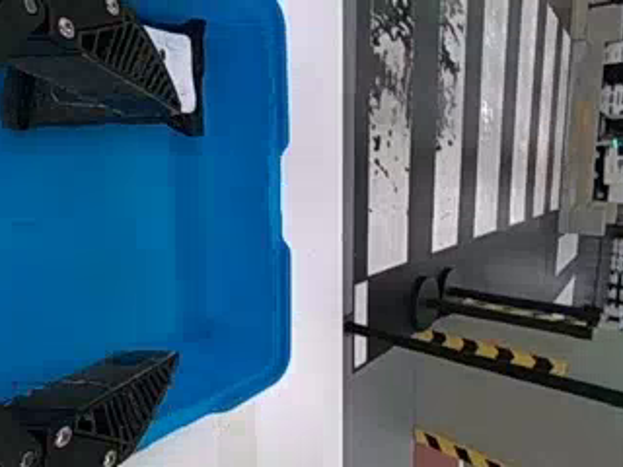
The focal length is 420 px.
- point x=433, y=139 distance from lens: 2.44 m
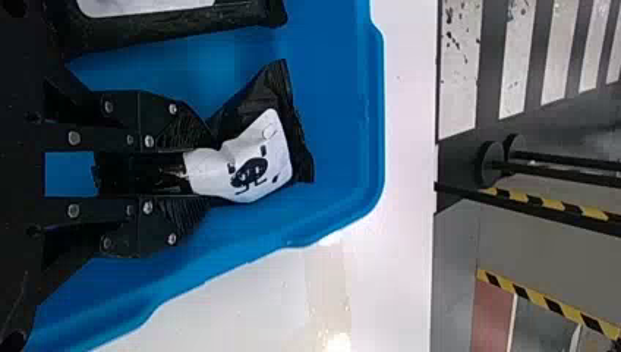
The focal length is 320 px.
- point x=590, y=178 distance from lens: 1.71 m
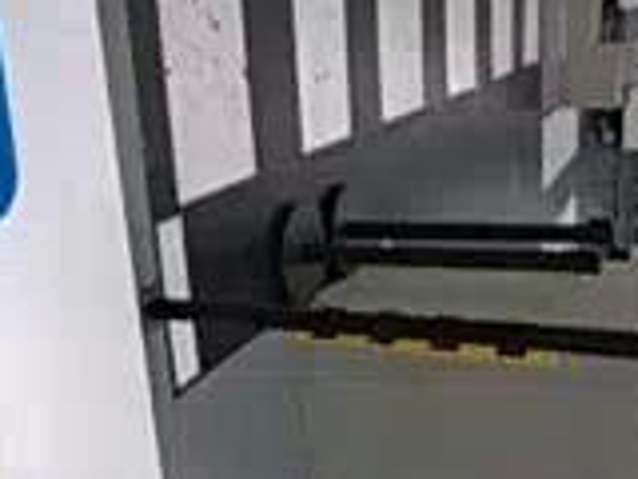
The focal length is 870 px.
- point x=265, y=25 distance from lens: 2.46 m
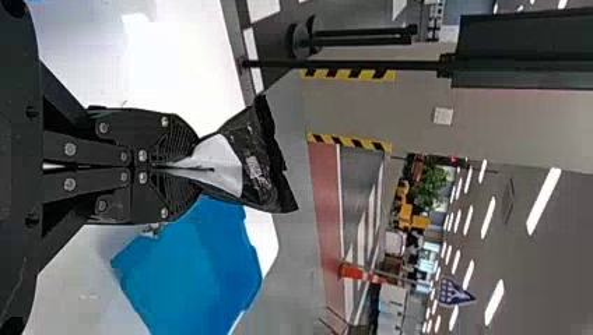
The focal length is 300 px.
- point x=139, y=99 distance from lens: 0.43 m
